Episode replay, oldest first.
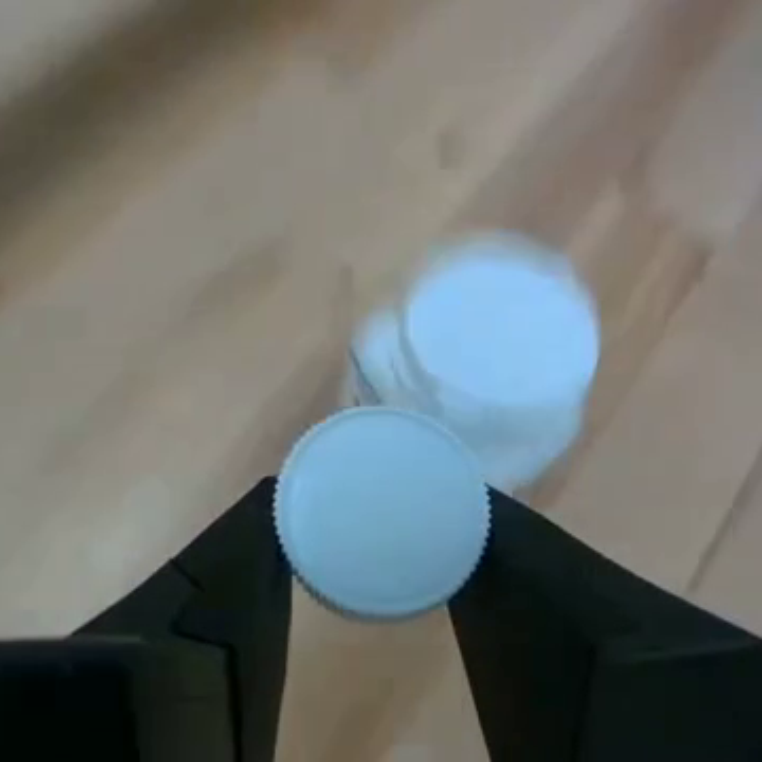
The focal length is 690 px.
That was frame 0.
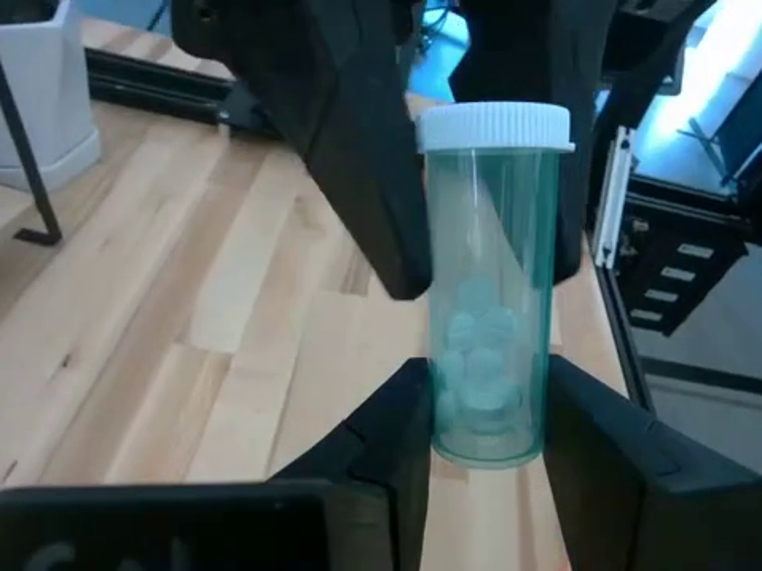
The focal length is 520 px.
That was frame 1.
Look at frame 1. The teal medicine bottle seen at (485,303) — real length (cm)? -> ~6.3 cm
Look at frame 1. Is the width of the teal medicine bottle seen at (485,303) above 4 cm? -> No
